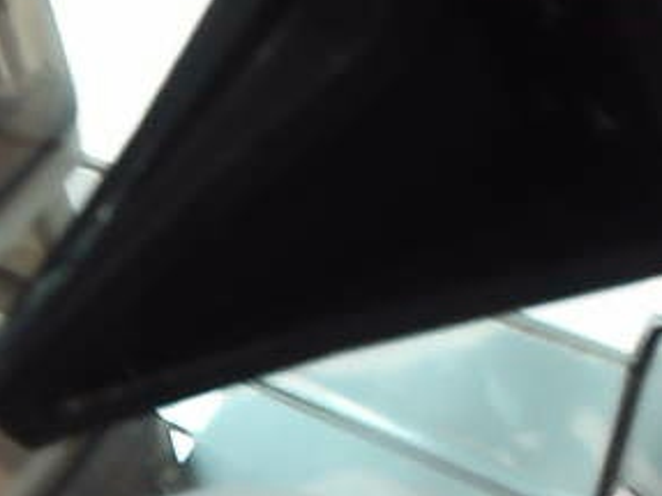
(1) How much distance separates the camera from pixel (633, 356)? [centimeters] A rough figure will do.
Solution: 26
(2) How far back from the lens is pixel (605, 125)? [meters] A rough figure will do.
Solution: 0.12
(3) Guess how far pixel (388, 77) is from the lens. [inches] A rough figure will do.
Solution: 4
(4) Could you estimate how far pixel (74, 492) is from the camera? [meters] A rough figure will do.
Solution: 0.19
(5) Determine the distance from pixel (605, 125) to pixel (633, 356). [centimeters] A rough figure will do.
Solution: 15
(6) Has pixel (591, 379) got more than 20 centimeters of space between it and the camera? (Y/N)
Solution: Y
